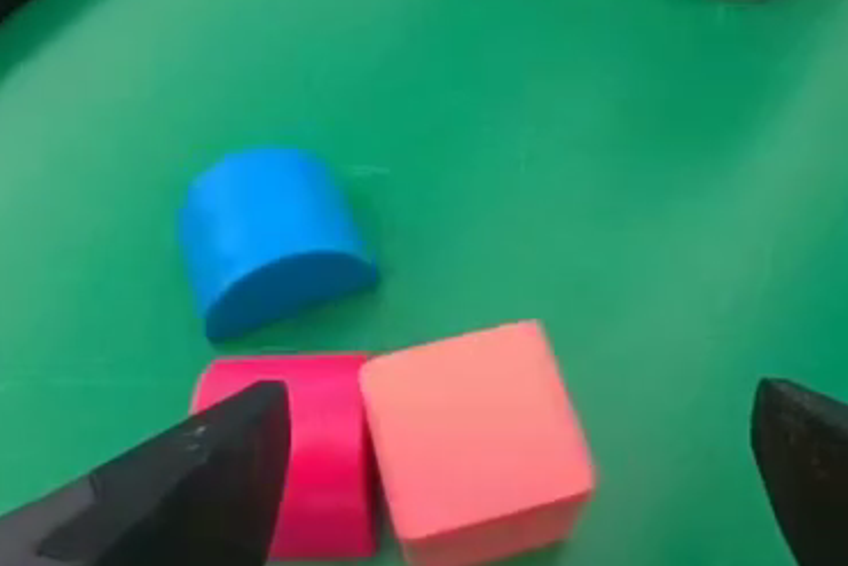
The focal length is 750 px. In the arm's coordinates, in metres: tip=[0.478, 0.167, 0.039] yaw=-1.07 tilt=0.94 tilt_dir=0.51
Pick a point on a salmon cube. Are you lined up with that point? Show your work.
Salmon cube: pixel (473, 441)
Spot straight below the gripper: (519, 428)
Gap right in the image ≈ -0.007 m
Gap up in the image ≈ -0.002 m
Image right, in the arm's axes = (cos(yaw), sin(yaw)) = (cos(-1.07), sin(-1.07)) = (0.480, -0.877)
Image up, in the arm's axes = (-sin(yaw), cos(yaw)) = (0.877, 0.480)
Move = gap right × image right + gap up × image up = -0.007 × (0.480, -0.877) + (-0.002) × (0.877, 0.480) = (-0.005, 0.005) m
Target = tip + move = (0.478, 0.167) + (-0.005, 0.005) = (0.473, 0.172) m
Length of the move = √((-0.005)² + 0.005²) = 0.007 m
Lined up (within 0.02 m)? 0.007 < 0.02, so yes
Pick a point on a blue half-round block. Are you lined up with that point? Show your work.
Blue half-round block: pixel (273, 241)
Spot straight below the gripper: (519, 428)
Gap right in the image ≈ -0.044 m
Gap up in the image ≈ 0.043 m
Image right, in the arm's axes = (cos(yaw), sin(yaw)) = (cos(-1.07), sin(-1.07)) = (0.480, -0.877)
Image up, in the arm's axes = (-sin(yaw), cos(yaw)) = (0.877, 0.480)
Move = gap right × image right + gap up × image up = -0.044 × (0.480, -0.877) + 0.043 × (0.877, 0.480) = (0.017, 0.059) m
Target = tip + move = (0.478, 0.167) + (0.017, 0.059) = (0.495, 0.226) m
Length of the move = √(0.017² + 0.059²) = 0.061 m
Lined up (within 0.02 m)? 0.061 ≥ 0.02, so no
